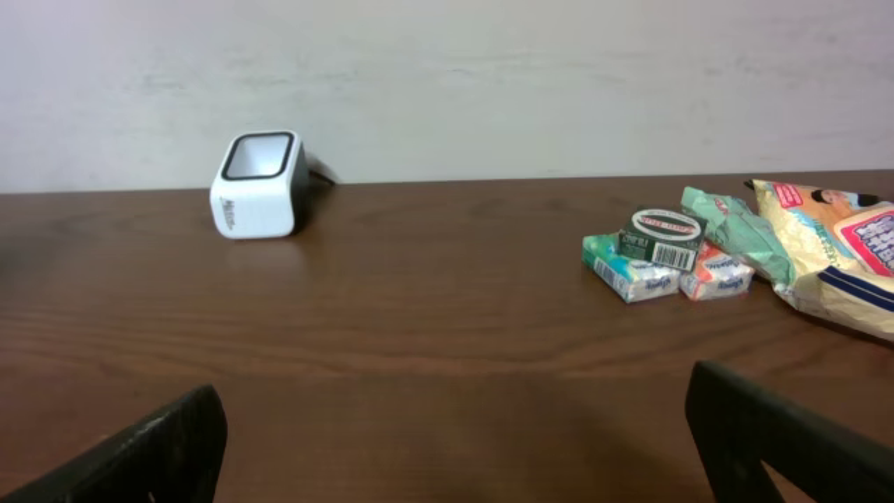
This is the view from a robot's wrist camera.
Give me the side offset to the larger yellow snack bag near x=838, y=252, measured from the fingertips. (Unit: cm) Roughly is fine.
For the larger yellow snack bag near x=838, y=252: 32 cm to the right.

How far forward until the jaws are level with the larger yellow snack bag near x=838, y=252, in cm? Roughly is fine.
27 cm ahead.

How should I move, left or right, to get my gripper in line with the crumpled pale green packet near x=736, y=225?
Pretty sure it's right.

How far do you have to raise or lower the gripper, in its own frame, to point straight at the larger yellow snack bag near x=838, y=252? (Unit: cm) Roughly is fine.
The up/down offset of the larger yellow snack bag near x=838, y=252 from the tool axis, in the tool frame, is 8 cm down.

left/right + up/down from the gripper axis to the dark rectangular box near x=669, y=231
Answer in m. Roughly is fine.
In the gripper's frame, pointing the fingers straight at the dark rectangular box near x=669, y=231 calls for a shift of 0.19 m to the right and 0.07 m down.

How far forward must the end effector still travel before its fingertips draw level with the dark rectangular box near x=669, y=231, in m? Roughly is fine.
I'd say 0.28 m.

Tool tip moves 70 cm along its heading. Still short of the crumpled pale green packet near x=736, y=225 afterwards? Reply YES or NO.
NO

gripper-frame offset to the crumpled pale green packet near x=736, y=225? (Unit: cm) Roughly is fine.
The fingertips will meet the crumpled pale green packet near x=736, y=225 after a gripper-frame move of 25 cm to the right, 7 cm down and 29 cm forward.

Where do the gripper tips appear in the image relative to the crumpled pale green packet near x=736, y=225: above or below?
In the image, the gripper tips are below the crumpled pale green packet near x=736, y=225.

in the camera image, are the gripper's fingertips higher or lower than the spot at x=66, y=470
The gripper's fingertips are higher in the camera image.

